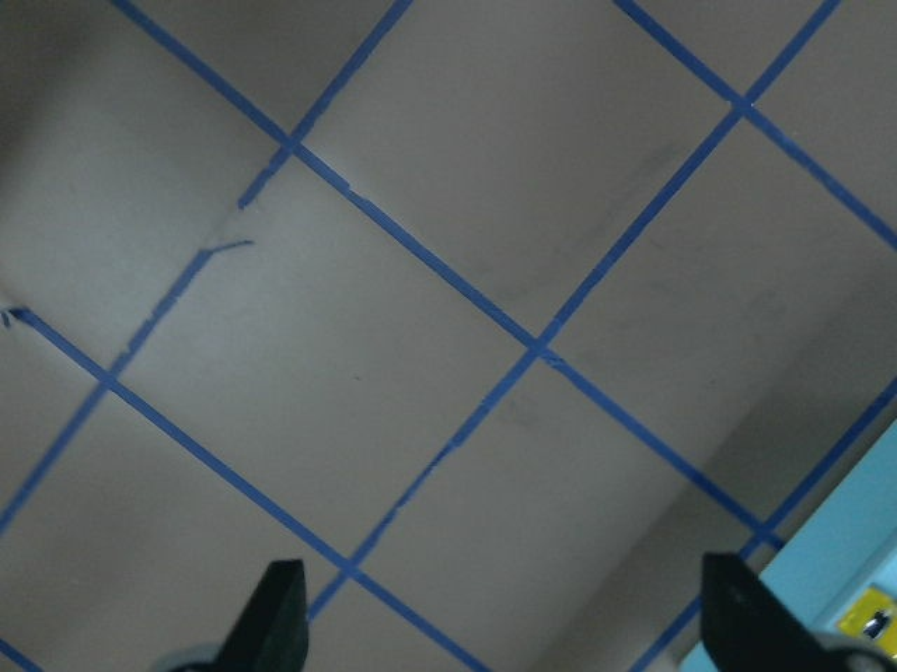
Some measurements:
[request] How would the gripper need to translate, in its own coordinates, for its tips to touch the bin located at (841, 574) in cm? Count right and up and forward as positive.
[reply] +25.6, -13.3, +27.4
